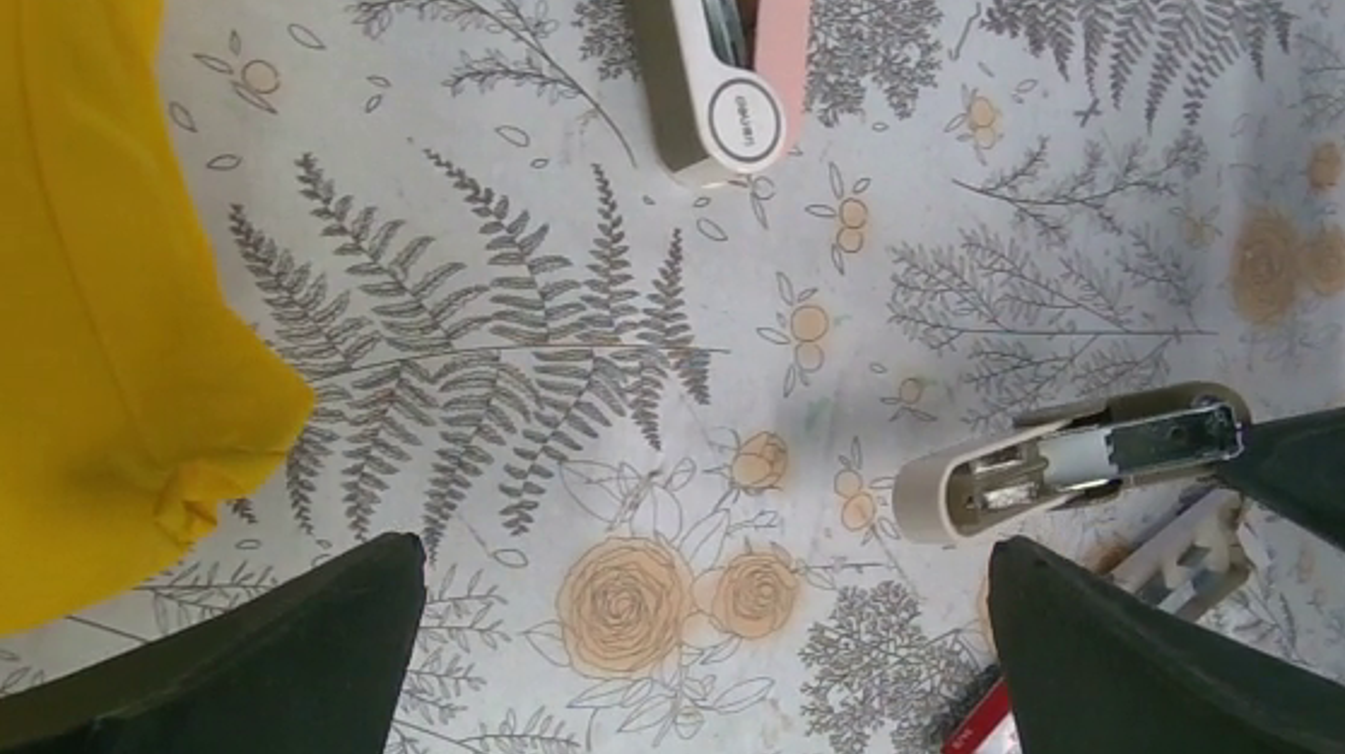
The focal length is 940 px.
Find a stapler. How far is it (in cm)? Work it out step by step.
Location: (721, 30)
Opposite edges: (637, 54), (806, 54)
Apparent span = 806 - 637 = 169 px
Real span ≈ 4.4 cm
Distance from the camera = focal length · real span / apparent span = 940 · 4.4 / 169 = 24.5 cm
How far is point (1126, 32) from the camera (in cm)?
32.9
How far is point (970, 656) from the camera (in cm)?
31.9
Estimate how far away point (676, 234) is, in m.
0.26
